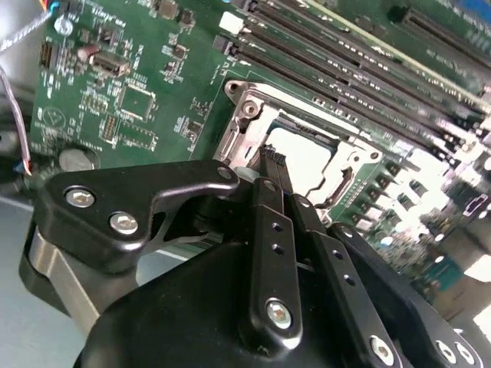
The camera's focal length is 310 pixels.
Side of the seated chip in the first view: left.
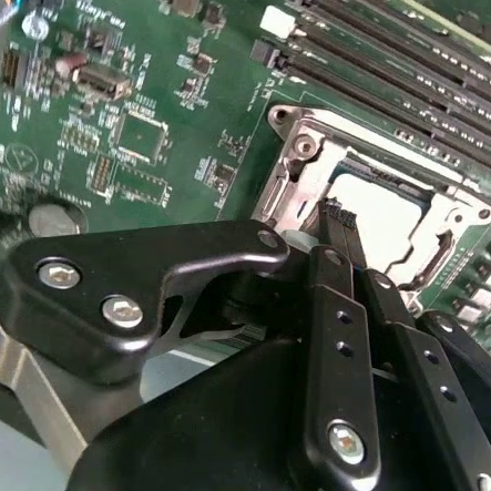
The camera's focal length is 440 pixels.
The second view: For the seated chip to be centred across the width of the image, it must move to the right.
